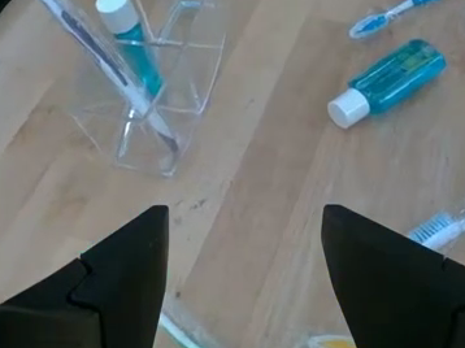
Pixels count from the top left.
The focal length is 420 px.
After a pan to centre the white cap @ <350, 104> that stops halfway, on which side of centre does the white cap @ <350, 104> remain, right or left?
right
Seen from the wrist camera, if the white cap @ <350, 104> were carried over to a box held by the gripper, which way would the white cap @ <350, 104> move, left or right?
left
